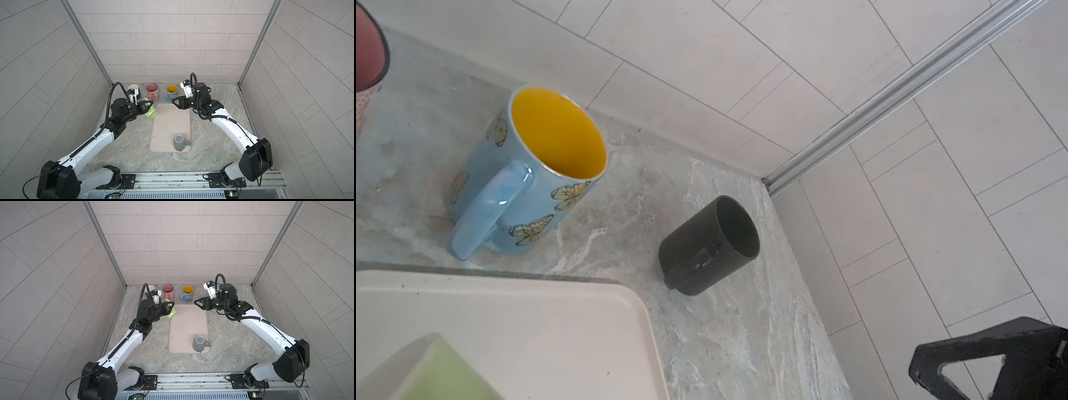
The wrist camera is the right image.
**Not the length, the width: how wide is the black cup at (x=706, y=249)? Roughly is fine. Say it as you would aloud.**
eight centimetres

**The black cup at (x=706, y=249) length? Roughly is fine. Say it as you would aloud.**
thirteen centimetres

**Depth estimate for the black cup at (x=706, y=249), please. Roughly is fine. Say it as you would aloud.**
forty-seven centimetres

